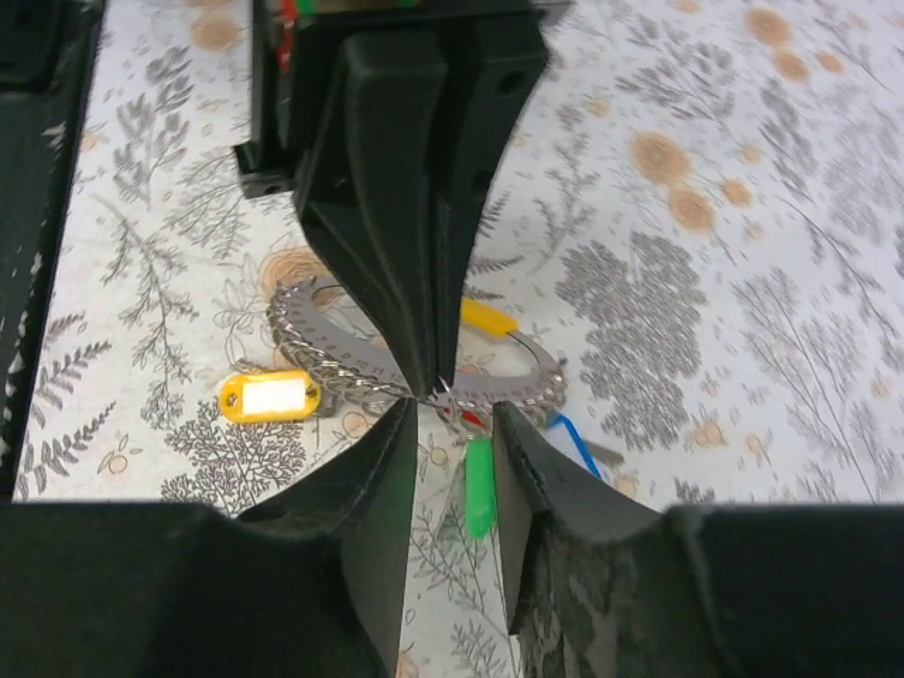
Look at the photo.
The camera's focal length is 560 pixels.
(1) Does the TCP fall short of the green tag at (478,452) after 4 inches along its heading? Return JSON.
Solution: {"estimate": false}
